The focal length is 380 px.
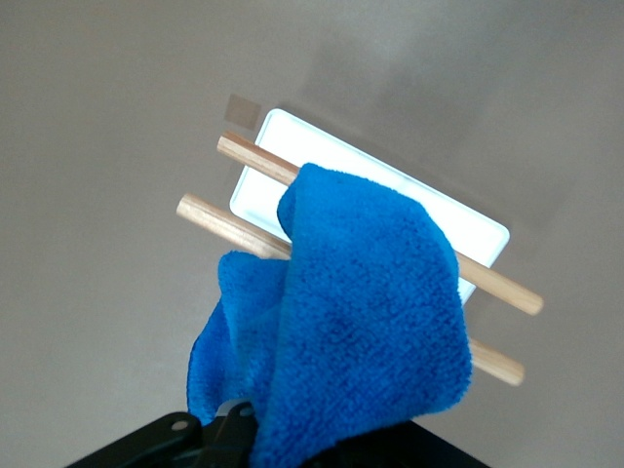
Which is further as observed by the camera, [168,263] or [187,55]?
[168,263]

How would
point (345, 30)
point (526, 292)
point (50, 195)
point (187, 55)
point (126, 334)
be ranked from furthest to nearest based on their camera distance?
point (126, 334) → point (50, 195) → point (187, 55) → point (345, 30) → point (526, 292)

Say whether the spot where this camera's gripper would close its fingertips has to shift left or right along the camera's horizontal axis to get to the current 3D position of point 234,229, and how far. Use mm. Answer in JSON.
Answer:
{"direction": "left", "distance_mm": 38}

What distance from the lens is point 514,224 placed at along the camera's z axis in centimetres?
34.0

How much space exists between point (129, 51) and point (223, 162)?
0.128 meters

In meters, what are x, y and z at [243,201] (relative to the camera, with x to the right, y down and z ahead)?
(-0.069, -0.035, 0.363)

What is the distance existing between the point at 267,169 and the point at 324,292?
0.464 ft

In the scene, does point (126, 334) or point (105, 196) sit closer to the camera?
point (105, 196)

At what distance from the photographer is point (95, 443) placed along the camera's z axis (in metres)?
0.472

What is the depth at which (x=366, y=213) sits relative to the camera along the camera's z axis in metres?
0.130

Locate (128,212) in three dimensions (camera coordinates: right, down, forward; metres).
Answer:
(-0.189, -0.027, 0.381)

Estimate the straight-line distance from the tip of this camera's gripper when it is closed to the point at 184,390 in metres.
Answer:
0.324

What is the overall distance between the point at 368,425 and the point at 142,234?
0.348m

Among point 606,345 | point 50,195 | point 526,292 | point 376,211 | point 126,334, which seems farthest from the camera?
point 126,334

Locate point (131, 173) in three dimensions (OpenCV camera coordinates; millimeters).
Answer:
(-181, -64, 370)

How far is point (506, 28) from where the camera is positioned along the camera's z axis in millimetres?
299

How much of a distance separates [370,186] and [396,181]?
20.2 cm

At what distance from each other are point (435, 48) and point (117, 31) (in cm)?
27.8

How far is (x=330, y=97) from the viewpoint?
1.079 feet

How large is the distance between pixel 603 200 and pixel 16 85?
0.549 meters

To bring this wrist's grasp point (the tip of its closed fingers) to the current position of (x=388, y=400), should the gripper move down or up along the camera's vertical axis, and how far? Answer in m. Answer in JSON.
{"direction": "up", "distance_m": 0.018}

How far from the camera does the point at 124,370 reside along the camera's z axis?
1.430 ft

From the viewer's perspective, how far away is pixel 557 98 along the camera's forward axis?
12.14 inches

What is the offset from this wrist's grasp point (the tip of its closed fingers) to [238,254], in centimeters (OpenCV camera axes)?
(-2.5, -5.5, 0.8)

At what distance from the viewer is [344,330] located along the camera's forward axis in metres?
0.109

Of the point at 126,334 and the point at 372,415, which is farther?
the point at 126,334

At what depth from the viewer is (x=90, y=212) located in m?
0.386
